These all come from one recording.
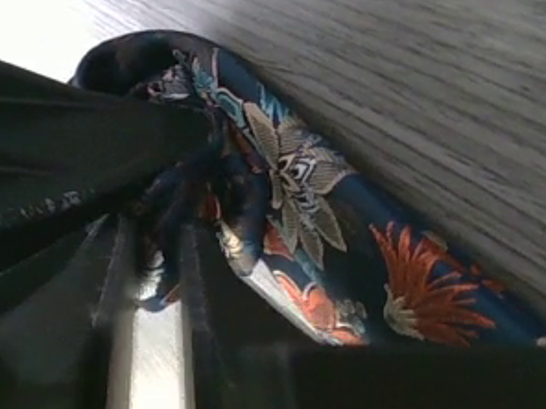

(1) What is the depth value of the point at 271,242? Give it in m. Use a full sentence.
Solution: The point at 271,242 lies at roughly 0.146 metres from the camera.
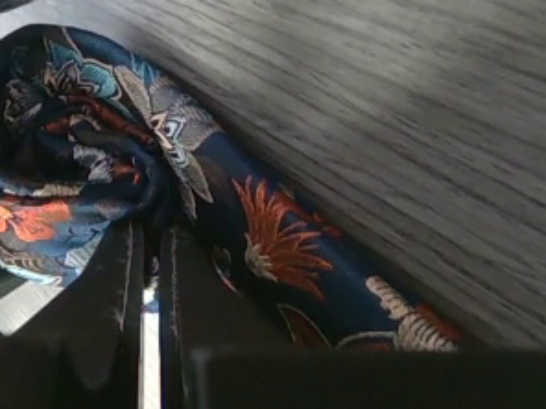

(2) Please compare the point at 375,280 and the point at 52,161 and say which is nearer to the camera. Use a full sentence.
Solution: Of the point at 375,280 and the point at 52,161, the one in front from the camera's view is the point at 375,280.
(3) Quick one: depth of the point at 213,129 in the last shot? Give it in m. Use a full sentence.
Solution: The camera sees the point at 213,129 in the last shot at a depth of 0.130 metres.
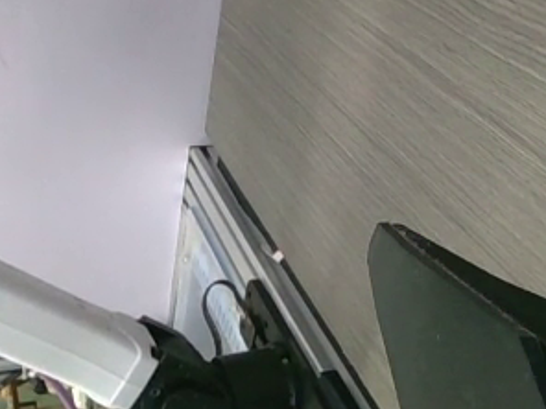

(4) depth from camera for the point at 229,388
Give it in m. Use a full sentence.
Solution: From the lens, the point at 229,388 is about 0.584 metres away.
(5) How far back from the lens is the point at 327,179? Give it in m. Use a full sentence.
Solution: The point at 327,179 is at a depth of 0.544 metres.
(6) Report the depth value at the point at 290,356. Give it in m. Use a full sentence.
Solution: The distance between the lens and the point at 290,356 is 0.613 metres.
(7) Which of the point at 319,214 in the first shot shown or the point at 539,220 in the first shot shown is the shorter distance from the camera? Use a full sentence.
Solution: Checking the point at 319,214 in the first shot shown against the point at 539,220 in the first shot shown, the one with less depth is the point at 539,220 in the first shot shown.
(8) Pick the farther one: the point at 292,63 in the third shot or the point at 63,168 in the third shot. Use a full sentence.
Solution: Of the point at 292,63 in the third shot and the point at 63,168 in the third shot, the one sitting further away is the point at 63,168 in the third shot.
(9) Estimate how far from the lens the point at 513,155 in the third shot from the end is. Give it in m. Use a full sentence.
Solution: The camera is separated from the point at 513,155 in the third shot from the end by 0.102 metres.
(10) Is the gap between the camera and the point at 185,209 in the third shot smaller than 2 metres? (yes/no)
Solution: Yes.
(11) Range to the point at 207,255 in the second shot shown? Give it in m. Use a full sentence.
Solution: The point at 207,255 in the second shot shown is at a depth of 0.129 metres.
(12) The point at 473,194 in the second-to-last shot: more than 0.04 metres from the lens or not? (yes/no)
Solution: Yes.
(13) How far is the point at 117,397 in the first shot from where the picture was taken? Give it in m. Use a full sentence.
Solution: Seen from the camera, the point at 117,397 in the first shot lies at a depth of 0.103 metres.
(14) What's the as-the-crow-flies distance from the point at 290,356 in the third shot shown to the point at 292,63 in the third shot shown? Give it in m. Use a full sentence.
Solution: Going straight from the point at 290,356 in the third shot shown to the point at 292,63 in the third shot shown covers 0.239 metres.
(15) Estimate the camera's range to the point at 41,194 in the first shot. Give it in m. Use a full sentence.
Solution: The estimated depth of the point at 41,194 in the first shot from the camera is 0.122 metres.
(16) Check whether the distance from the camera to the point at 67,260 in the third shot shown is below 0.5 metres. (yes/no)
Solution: No.
